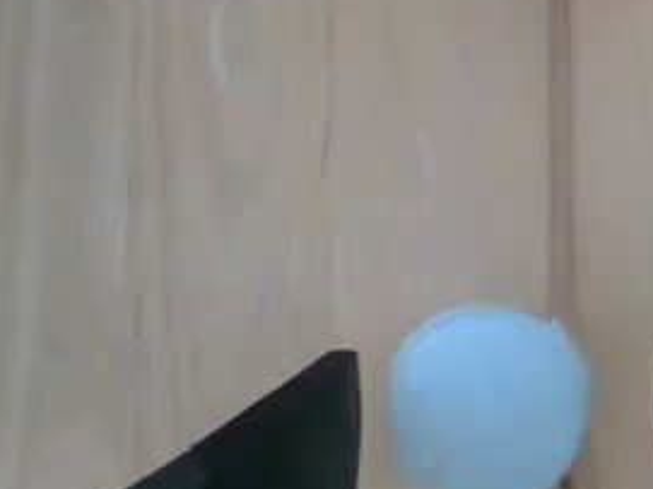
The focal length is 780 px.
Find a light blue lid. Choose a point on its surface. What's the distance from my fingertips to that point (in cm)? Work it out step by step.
Where the fingertips would meet: at (514, 389), depth ≈ 11.0 cm
Light blue lid: at (487, 405), depth ≈ 9.9 cm
Ahead = object depth − fingertip depth = 9.9 − 11.0 = -1.1 cm
Right of the fingertips ≈ -0.4 cm
Down from the fingertips ≈ 0.0 cm
Distance = √(ahead² + right² + down²) = √((-1.1)² + (-0.4)² + 0.0²) = 1.2 cm
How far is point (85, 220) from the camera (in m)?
0.17
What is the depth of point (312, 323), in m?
0.17
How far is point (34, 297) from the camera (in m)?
0.17
